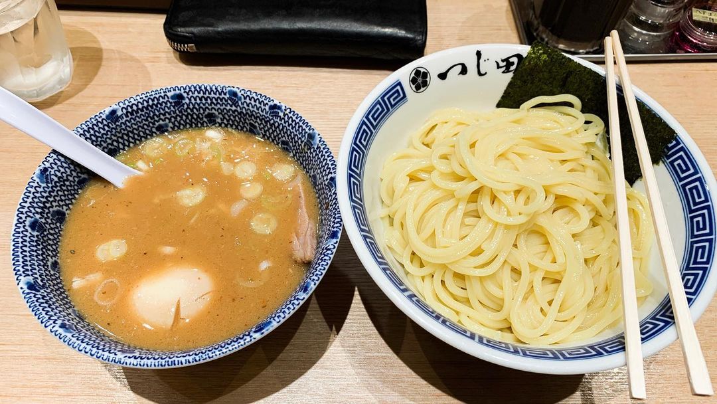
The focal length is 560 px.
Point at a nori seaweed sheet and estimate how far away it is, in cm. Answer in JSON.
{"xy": [591, 97], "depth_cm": 34.1}
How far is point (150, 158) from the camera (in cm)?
33.4
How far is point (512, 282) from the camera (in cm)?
29.8
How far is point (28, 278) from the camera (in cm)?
26.1
